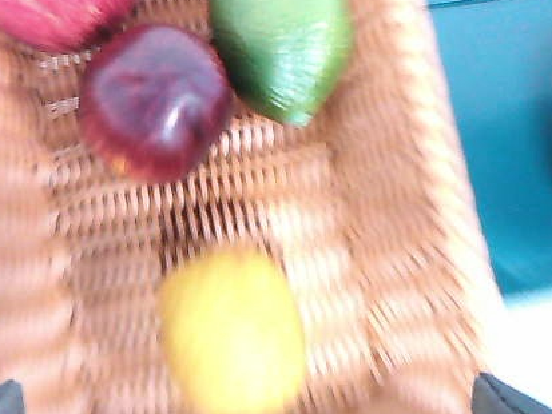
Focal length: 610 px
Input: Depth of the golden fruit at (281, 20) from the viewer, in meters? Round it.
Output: Approx. 0.23 m.
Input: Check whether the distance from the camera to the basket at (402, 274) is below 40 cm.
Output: Yes.
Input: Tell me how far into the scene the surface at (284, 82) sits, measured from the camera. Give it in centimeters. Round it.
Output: Approx. 24 cm.
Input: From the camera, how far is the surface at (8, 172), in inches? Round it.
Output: Approx. 10 in.
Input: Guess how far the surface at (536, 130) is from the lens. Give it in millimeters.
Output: Approx. 305 mm.
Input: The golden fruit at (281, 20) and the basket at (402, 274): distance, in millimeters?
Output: Approx. 111 mm.
